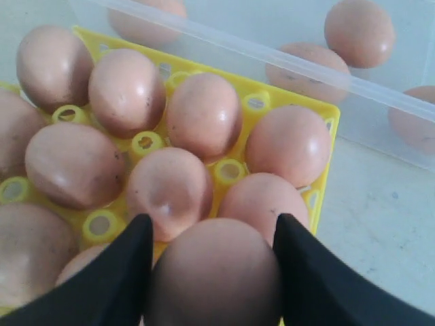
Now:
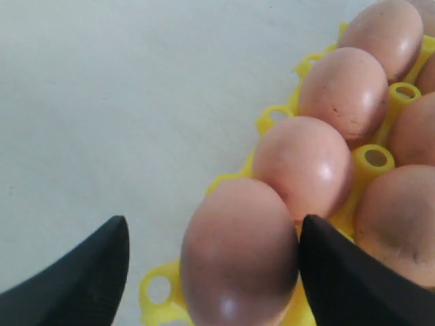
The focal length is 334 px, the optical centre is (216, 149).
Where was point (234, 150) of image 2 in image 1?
out of view
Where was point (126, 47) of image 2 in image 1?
out of view
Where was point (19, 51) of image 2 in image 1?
out of view
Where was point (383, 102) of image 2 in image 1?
[18, 134]
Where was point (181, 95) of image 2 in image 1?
out of view
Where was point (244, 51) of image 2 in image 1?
out of view
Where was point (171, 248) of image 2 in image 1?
out of view
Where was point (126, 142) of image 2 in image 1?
out of view
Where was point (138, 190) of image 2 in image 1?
out of view
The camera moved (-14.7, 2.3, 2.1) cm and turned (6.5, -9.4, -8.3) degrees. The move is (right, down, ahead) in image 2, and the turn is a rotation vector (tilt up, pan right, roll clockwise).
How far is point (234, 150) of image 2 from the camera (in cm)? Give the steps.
Same point in image 1: out of view, so can't triangulate
Depth ~ 20.7 cm
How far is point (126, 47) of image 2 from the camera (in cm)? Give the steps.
Same point in image 1: out of view, so can't triangulate
Depth ~ 26.6 cm
